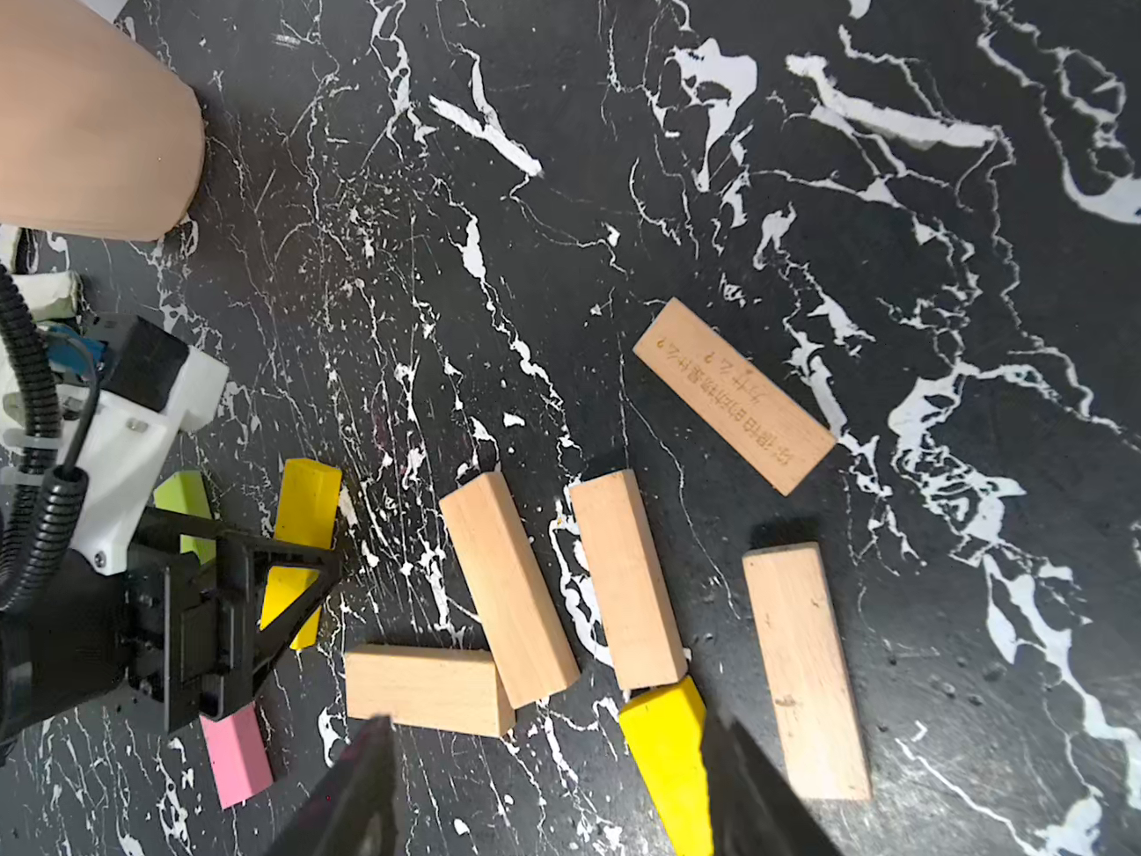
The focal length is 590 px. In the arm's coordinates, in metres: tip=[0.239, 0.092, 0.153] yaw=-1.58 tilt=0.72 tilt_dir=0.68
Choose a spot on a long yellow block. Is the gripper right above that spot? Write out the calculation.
Long yellow block: pixel (669, 752)
Spot straight below the gripper: (744, 579)
Offset right in the image: about -0.024 m
Offset up in the image: about -0.058 m
Image right, in the arm's axes = (cos(yaw), sin(yaw)) = (cos(-1.58), sin(-1.58)) = (-0.009, -1.000)
Image up, in the arm's axes = (-sin(yaw), cos(yaw)) = (1.000, -0.009)
Move = offset right * image right + offset up * image up = -0.024 * (-0.009, -1.000) + (-0.058) * (1.000, -0.009) = (-0.058, 0.025) m
New position = tip + move = (0.239, 0.092) + (-0.058, 0.025) = (0.181, 0.117) m
Distance to move = sqrt((-0.058)^2 + 0.025^2) = 0.063 m
Lined up (within 0.02 m)? 0.063 >= 0.02, so no
